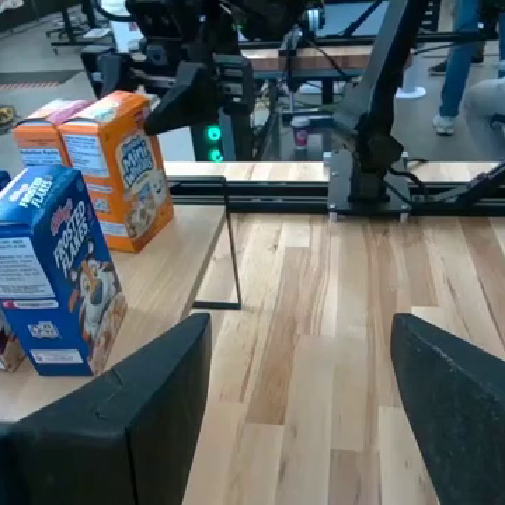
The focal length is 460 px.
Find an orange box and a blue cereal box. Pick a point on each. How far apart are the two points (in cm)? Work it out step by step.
Orange box: pixel (37, 138), depth ~ 36.5 cm
Blue cereal box: pixel (34, 239), depth ~ 24.2 cm
Difference in the image plane ~ 10.6 cm
Depth difference = 36.5 - 24.2 = 12.3 cm
Distance = sqrt(difference in the image plane**2 + depth difference**2) = sqrt(10.6**2 + 12.3**2) = 16.2 cm
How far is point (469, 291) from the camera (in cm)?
56.2
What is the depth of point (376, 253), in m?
0.637
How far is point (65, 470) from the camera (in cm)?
4.3
